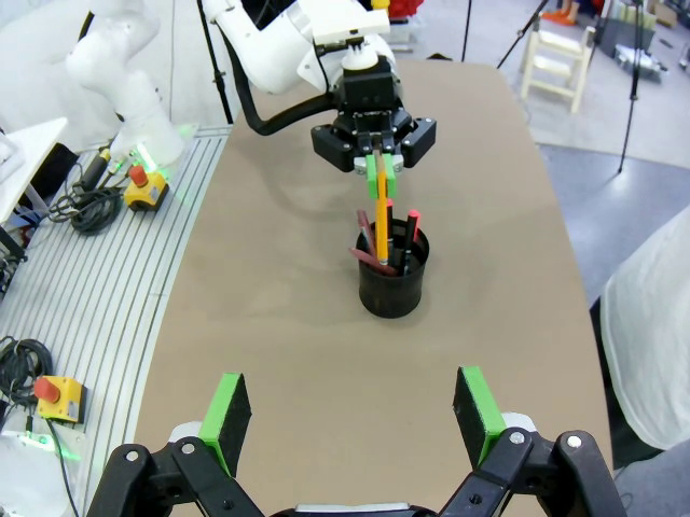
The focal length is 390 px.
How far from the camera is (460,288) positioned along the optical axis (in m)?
0.511

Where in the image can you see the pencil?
[380,228]

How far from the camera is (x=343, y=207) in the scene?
603mm

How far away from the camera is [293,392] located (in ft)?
1.471

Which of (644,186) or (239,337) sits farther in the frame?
(644,186)

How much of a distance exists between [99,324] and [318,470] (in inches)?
21.44

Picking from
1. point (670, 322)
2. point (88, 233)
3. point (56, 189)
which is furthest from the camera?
point (56, 189)

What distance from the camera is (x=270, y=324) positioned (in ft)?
1.641

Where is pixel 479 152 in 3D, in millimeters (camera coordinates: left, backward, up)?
(-242, -659, 212)

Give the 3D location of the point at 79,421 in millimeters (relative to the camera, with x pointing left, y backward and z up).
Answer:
(479, -551, -274)

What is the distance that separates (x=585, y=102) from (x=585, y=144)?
23.30 inches

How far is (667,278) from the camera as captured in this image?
16.07 inches

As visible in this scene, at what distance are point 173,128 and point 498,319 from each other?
0.853 metres

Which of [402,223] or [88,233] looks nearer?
[402,223]

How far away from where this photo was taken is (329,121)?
73.3cm

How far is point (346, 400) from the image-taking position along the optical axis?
43.9cm

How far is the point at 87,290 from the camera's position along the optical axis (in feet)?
2.341

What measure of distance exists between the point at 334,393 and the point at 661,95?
4.021 m
